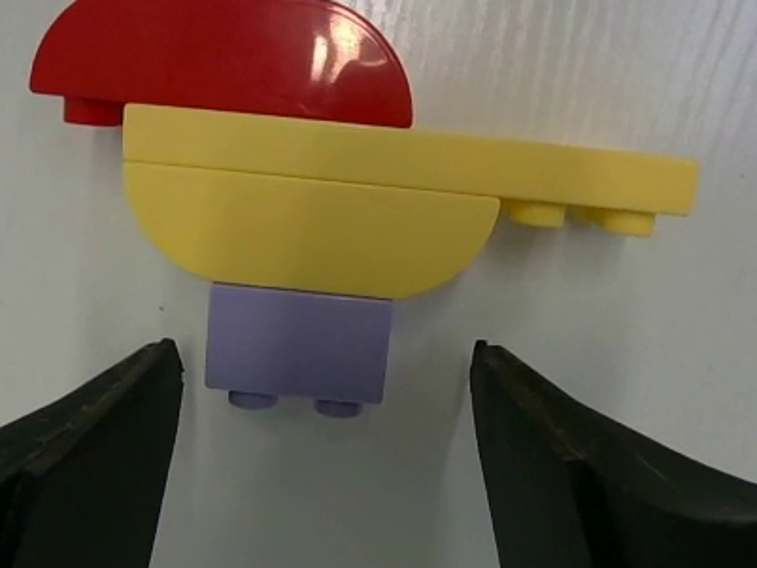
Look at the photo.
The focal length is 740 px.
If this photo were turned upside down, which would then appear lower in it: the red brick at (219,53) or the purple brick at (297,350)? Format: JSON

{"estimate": "the red brick"}

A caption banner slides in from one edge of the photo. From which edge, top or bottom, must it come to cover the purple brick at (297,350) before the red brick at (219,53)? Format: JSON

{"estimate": "bottom"}

